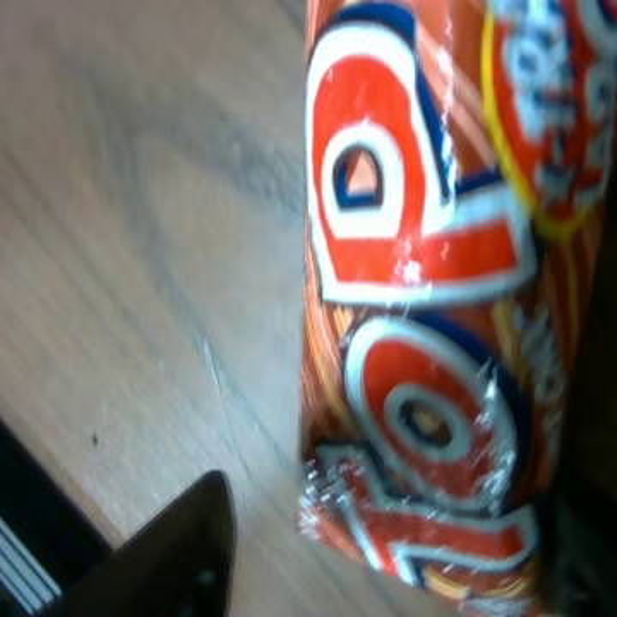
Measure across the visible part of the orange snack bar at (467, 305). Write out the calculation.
Actual size ≈ 3.5 cm
Edge pixels: (305, 302), (584, 308)
Size in pixels = sqrt((584 - 305)^2 + (308 - 302)^2) = 279 px
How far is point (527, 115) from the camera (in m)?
0.053
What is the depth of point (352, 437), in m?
0.076
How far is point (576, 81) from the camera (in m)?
0.052
